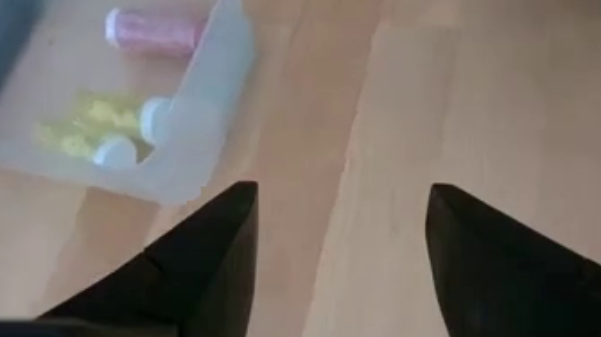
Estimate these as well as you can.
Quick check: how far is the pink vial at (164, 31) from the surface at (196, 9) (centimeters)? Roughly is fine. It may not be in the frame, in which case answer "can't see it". About 2 centimetres.
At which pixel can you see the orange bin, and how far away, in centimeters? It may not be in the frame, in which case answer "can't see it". can't see it
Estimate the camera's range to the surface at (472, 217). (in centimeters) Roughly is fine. About 9 centimetres.
